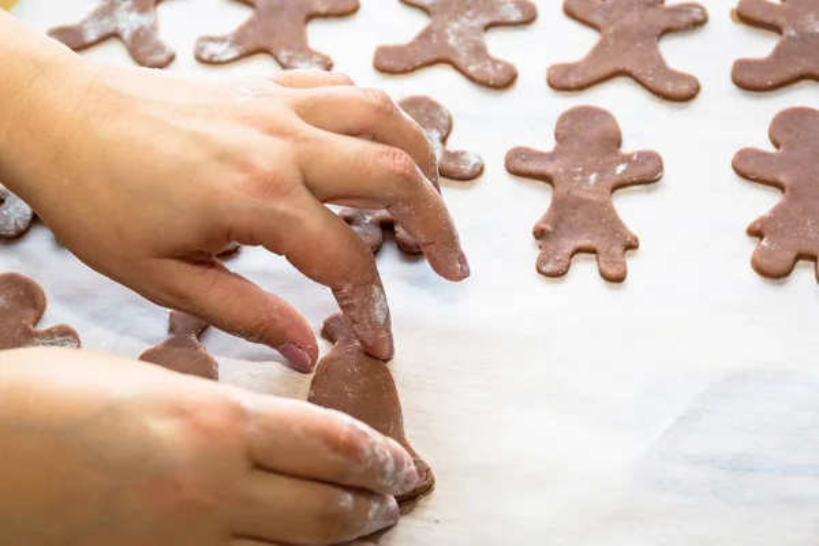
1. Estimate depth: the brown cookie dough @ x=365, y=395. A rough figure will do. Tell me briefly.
Maybe 53 centimeters.
